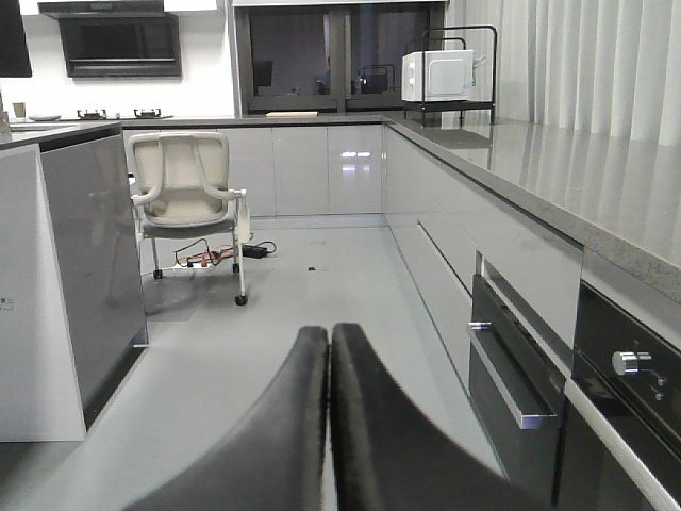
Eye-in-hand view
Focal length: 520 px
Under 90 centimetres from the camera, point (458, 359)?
no

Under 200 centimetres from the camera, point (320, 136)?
no

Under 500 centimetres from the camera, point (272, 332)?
yes

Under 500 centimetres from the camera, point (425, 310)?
yes

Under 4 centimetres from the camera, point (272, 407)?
no

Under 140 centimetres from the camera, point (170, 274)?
no

